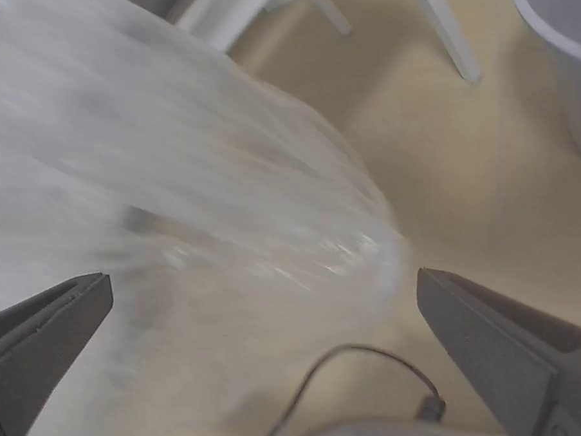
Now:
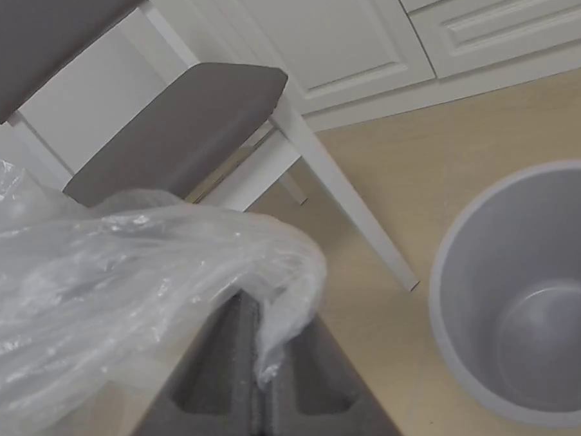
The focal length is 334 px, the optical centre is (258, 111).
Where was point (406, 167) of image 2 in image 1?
out of view
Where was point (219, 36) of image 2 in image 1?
out of view
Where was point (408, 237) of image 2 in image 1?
[463, 36]
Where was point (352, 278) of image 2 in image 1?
[412, 83]
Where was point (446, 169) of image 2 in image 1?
out of view
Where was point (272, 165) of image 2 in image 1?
out of view
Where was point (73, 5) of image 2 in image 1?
out of view
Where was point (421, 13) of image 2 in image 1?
out of view
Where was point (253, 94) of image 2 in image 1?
out of view
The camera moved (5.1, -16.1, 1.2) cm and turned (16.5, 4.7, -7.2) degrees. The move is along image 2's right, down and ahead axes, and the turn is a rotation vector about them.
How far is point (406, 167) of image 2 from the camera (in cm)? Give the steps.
In image 1: out of view, so can't triangulate
Depth ≈ 69.4 cm
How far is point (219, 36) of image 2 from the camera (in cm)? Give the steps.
In image 1: out of view, so can't triangulate
Depth ≈ 89.6 cm
